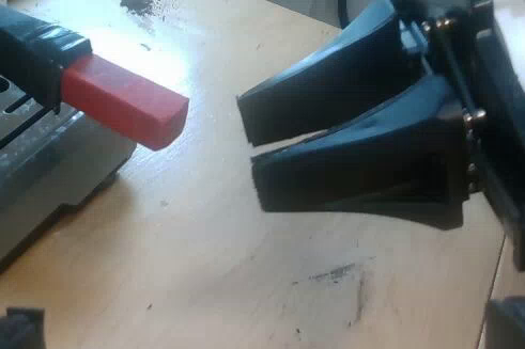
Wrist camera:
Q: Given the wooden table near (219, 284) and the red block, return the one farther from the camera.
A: The wooden table
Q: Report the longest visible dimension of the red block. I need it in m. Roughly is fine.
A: 0.05m
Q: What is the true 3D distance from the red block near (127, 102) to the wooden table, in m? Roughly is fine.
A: 0.17m
